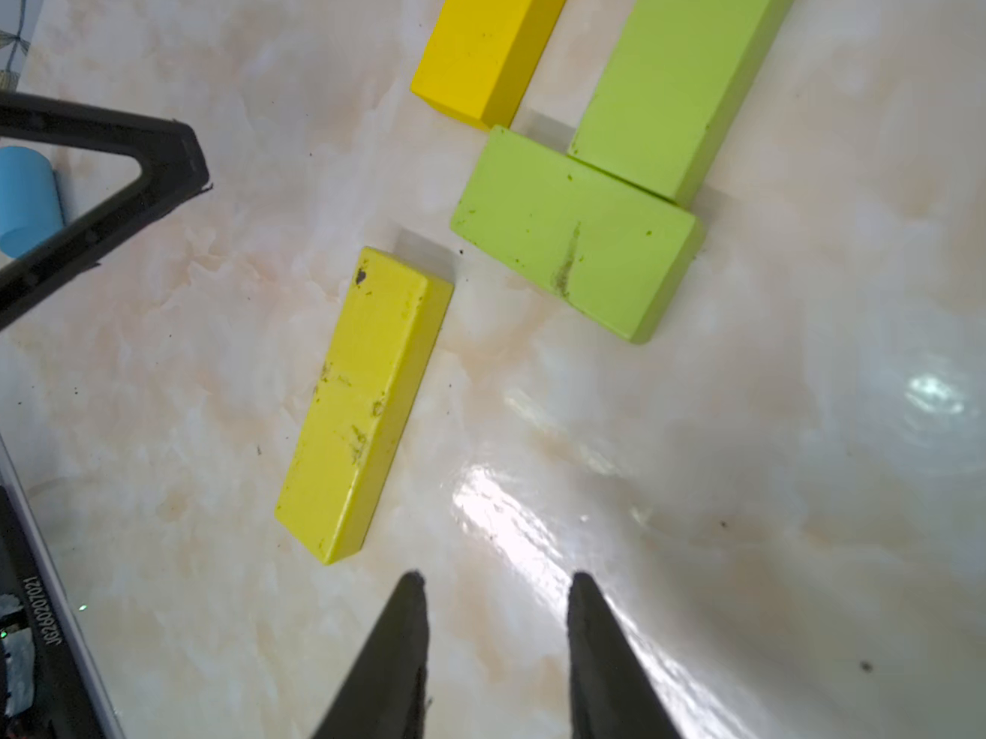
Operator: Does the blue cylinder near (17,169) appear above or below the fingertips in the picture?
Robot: above
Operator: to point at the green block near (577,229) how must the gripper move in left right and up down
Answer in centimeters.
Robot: 1.6 right, then 5.2 up
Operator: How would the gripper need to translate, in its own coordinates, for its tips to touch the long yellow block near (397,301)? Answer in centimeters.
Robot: 3.4 left, then 2.7 up, then 7.5 forward
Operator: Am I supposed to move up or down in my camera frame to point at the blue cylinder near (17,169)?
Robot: up
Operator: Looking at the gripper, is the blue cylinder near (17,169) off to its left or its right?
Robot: left
